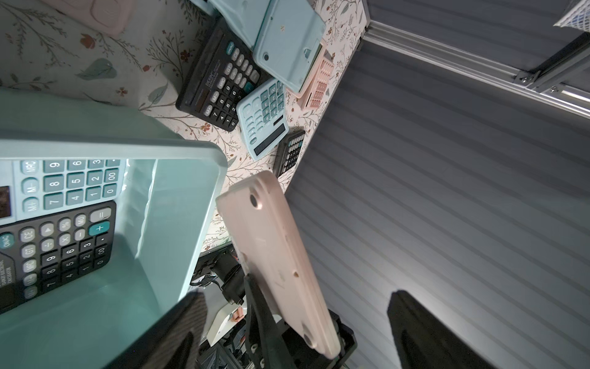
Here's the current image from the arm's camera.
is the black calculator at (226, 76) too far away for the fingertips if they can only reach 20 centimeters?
yes
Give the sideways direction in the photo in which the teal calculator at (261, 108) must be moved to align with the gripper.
right
